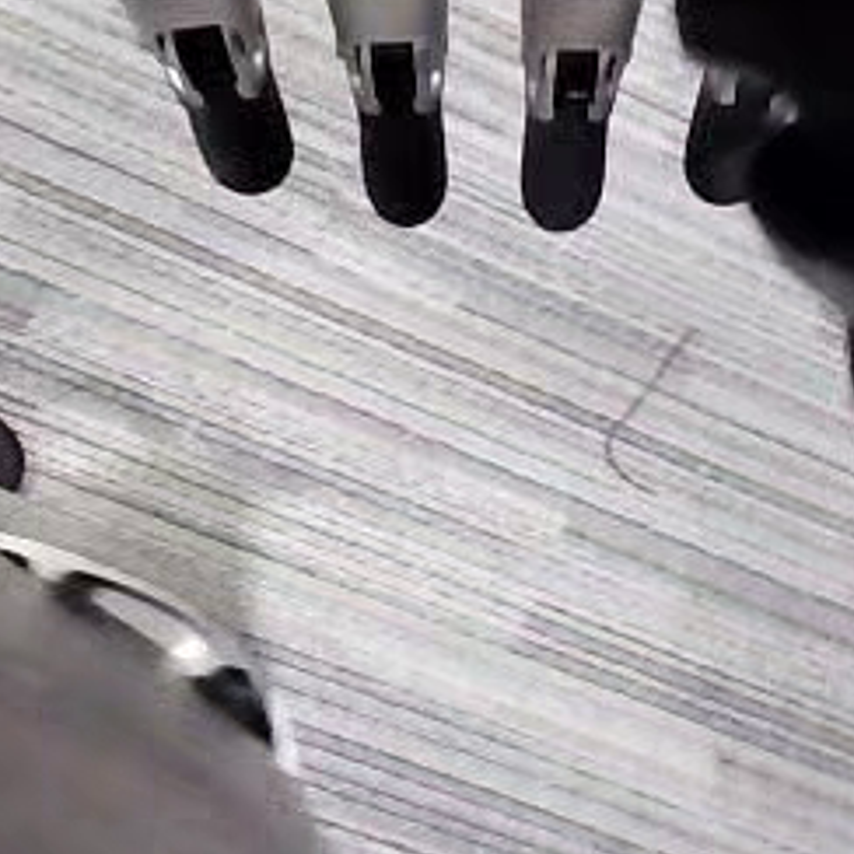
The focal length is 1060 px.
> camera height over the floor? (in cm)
The camera is 57.8cm above the floor.
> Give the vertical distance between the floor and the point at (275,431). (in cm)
Relative to the floor, the height of the point at (275,431) is 0.0cm.
